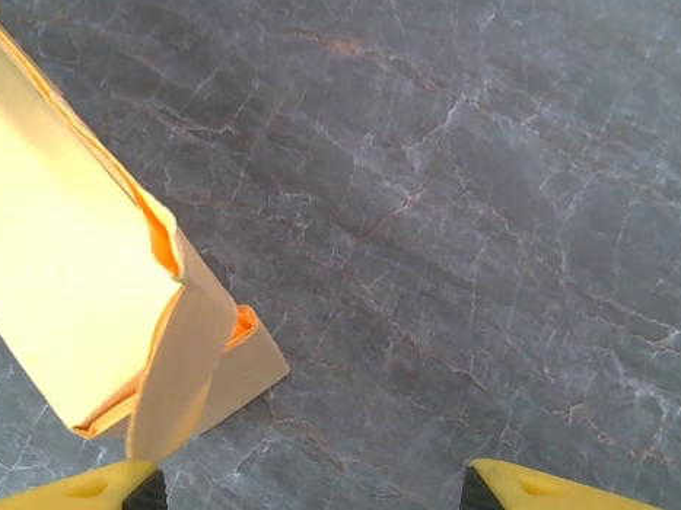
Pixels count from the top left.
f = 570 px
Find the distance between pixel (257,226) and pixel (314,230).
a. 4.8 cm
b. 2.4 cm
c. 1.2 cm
b. 2.4 cm
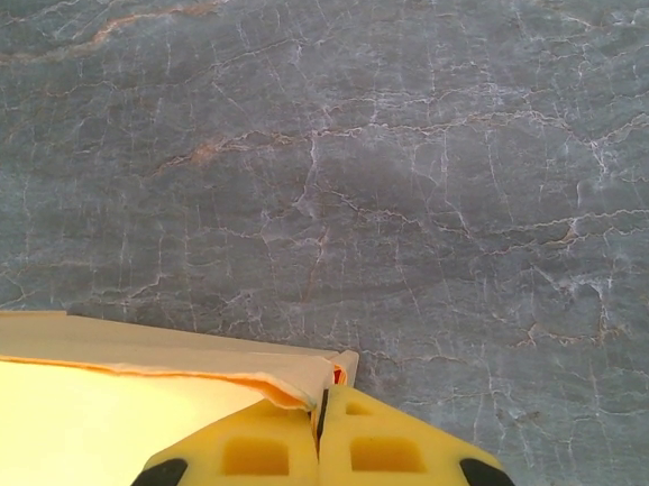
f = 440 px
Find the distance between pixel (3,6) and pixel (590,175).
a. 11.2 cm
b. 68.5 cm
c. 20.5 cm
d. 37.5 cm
d. 37.5 cm
